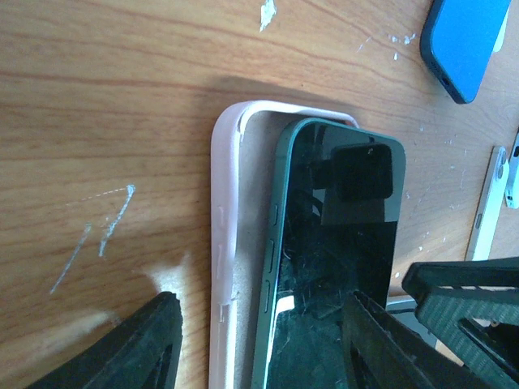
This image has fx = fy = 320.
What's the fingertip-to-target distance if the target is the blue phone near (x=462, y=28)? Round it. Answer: 23 centimetres.
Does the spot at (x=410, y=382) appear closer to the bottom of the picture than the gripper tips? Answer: Yes.
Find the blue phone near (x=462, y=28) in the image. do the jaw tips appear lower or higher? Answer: Lower.
